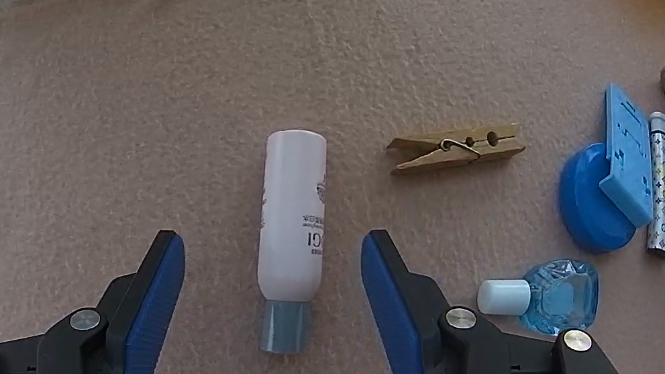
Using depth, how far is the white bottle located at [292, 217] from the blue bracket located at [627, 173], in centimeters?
Around 14.9 cm
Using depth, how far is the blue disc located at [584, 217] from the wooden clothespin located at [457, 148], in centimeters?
Around 6.6 cm
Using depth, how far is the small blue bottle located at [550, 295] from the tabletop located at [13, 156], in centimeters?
Around 21.5 cm
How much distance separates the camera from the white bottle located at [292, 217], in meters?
Around 0.123 m
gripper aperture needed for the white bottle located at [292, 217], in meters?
Around 0.020 m
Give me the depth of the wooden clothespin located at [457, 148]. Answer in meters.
Around 0.141 m
